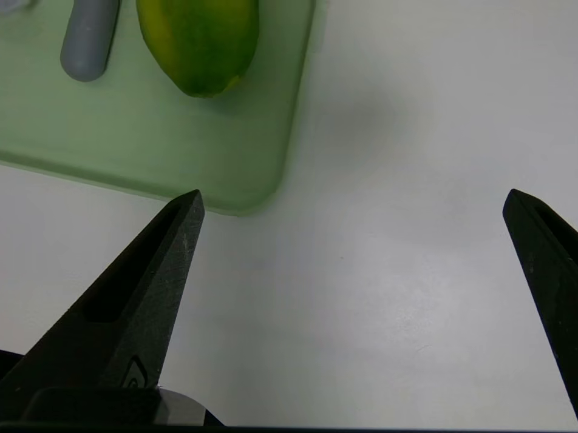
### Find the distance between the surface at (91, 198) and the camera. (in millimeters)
279 millimeters

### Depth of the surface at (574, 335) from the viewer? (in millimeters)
79 millimeters

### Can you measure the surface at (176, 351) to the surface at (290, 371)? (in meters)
0.083 meters

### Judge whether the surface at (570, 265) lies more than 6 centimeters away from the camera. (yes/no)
Yes

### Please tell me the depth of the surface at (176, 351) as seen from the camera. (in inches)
11.3 inches

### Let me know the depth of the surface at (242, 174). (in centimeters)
26.0 centimeters

